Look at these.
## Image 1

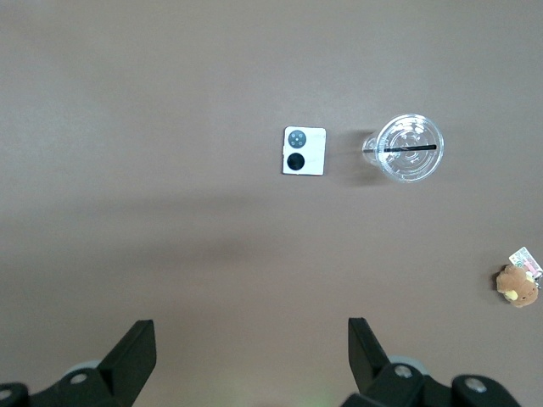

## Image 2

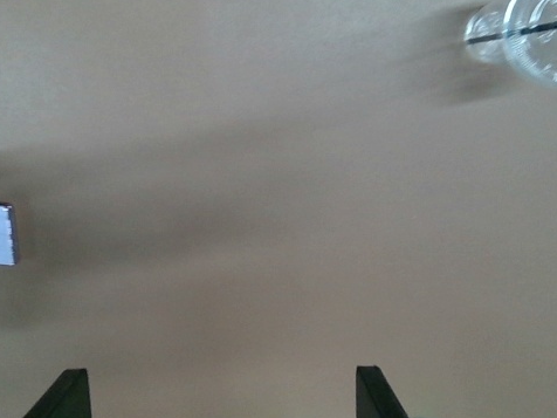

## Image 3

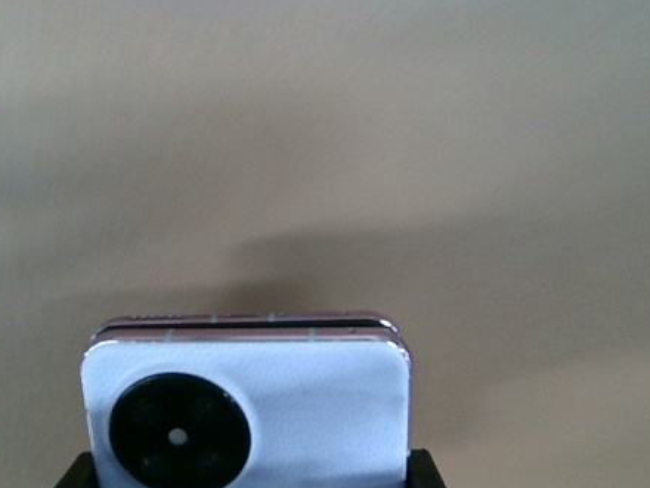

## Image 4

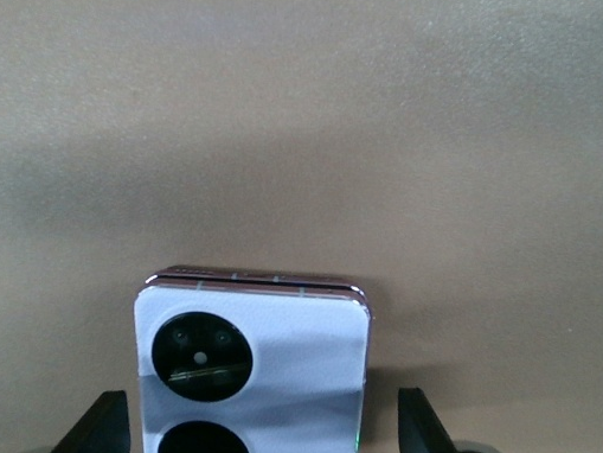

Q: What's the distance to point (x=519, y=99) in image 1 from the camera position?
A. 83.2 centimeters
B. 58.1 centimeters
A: B.
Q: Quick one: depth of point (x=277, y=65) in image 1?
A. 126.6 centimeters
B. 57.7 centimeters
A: B.
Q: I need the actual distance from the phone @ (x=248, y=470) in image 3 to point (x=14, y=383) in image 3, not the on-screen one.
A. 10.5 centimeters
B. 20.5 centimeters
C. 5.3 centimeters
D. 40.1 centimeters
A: A.
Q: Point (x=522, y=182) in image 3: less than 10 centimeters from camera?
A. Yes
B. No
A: B.
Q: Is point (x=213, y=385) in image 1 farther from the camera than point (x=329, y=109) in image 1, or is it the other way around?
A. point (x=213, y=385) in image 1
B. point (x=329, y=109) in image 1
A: A.
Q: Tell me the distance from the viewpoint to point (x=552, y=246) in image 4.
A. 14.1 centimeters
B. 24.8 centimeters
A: A.
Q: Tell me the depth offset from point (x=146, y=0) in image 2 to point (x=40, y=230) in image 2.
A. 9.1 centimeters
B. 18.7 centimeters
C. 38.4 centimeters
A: A.
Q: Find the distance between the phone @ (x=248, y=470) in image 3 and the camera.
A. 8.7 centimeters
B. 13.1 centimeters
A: B.
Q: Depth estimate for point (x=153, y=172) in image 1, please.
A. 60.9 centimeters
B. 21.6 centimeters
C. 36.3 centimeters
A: A.
